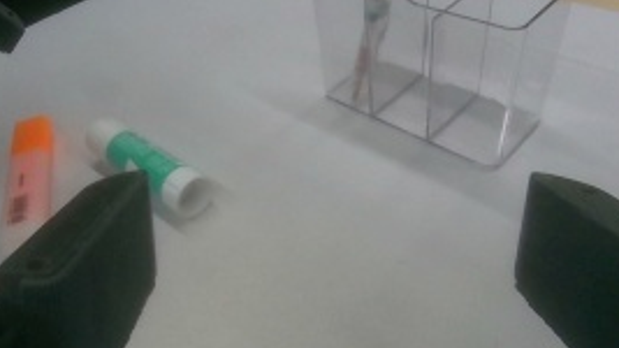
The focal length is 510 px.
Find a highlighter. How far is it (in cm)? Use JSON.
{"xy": [28, 184], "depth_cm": 29.8}
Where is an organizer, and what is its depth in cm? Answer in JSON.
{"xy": [541, 15], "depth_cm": 22.2}
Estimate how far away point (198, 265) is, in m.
0.255
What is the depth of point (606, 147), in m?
0.277
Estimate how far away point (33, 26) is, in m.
0.495
